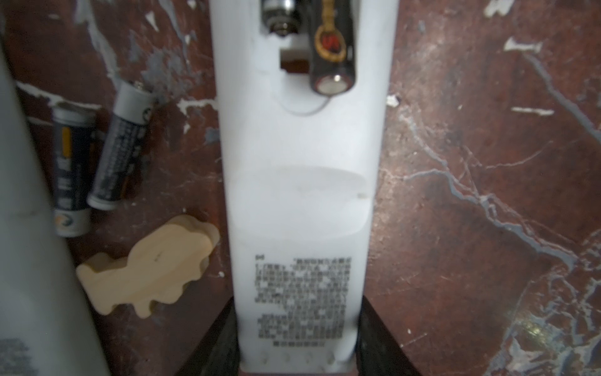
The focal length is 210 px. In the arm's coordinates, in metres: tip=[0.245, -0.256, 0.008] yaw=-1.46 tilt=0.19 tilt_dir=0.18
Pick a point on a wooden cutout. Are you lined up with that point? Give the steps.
Wooden cutout: at (166, 261)
Where the gripper would land: (297, 309)
Error right in the image ≈ -0.050 m
Error up in the image ≈ 0.027 m
Image right, in the arm's axes = (cos(yaw), sin(yaw)) = (cos(-1.46), sin(-1.46)) = (0.111, -0.994)
Image up, in the arm's axes = (-sin(yaw), cos(yaw)) = (0.994, 0.111)
Move = error right · image right + error up · image up = -0.050 · (0.111, -0.994) + 0.027 · (0.994, 0.111) = (0.021, 0.053) m
Target = tip + move = (0.245, -0.256) + (0.021, 0.053) = (0.266, -0.203) m
Distance to move = √(0.021² + 0.053²) = 0.057 m
Lined up (within 0.02 m)? 0.057 ≥ 0.02, so no
